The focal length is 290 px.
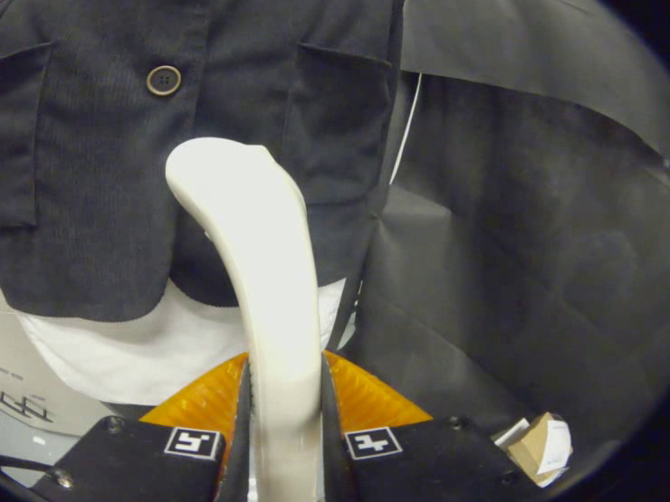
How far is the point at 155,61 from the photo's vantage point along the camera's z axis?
115 millimetres

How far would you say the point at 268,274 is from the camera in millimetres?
120

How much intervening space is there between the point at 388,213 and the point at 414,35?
0.65 meters

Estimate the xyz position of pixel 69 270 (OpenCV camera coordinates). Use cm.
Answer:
(-17.9, 1.9, 13.6)

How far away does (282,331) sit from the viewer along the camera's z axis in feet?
0.38

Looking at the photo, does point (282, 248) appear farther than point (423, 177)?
No

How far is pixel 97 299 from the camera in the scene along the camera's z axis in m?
0.15

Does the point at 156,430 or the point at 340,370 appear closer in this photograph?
the point at 156,430

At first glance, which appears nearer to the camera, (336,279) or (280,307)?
(280,307)

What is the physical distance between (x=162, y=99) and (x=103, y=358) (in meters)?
0.25

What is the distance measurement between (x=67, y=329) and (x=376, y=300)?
914mm

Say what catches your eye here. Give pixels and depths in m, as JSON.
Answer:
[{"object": "dark jacket", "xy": [129, 136], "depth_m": 0.131}]

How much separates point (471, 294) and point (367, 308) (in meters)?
0.39

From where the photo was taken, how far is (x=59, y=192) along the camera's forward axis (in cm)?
11.7

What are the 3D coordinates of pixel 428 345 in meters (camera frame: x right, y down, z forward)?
(0.319, 0.358, 0.885)

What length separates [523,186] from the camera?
0.55m

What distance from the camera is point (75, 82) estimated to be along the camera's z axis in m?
0.09

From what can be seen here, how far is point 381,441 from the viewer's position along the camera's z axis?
66 mm
